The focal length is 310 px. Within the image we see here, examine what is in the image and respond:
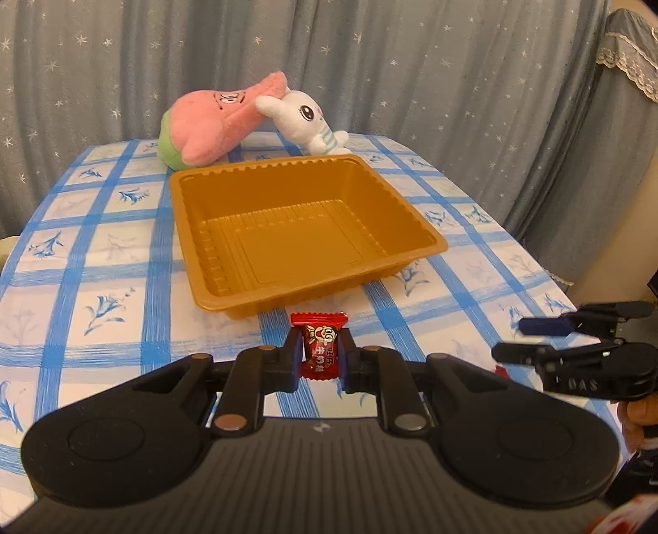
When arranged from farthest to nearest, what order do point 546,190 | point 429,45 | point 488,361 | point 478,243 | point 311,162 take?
point 546,190 > point 429,45 > point 478,243 > point 311,162 > point 488,361

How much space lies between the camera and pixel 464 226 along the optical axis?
0.485 meters

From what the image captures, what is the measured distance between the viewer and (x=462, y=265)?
40.8 centimetres

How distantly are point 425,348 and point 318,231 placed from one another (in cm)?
20.2

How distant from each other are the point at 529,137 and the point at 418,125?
53.2 centimetres

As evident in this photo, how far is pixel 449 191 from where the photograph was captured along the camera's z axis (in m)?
0.580

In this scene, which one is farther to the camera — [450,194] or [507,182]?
[507,182]

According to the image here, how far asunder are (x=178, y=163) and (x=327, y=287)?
1.102 feet

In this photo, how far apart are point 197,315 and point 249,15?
1.960 ft

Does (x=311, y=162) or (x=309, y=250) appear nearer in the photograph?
(x=309, y=250)

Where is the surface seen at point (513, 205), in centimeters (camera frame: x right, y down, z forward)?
(84.3, -24.1, 114.3)

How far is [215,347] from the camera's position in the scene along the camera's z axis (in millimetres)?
256

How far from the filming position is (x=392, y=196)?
385 millimetres

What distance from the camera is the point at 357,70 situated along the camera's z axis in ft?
2.086

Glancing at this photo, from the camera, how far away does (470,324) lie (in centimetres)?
32.6

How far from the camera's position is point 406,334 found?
0.304 metres

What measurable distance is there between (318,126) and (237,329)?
362 mm

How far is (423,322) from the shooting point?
31.9 cm

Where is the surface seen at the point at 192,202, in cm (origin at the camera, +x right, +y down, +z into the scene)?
(-15.9, -7.2, 35.3)

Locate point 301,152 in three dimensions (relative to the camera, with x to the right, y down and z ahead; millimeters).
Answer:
(-41, -221, 604)

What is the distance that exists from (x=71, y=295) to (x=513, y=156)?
1360 mm

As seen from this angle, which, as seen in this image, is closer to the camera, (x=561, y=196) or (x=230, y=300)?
(x=230, y=300)

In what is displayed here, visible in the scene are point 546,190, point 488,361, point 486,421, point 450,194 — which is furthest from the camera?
point 546,190
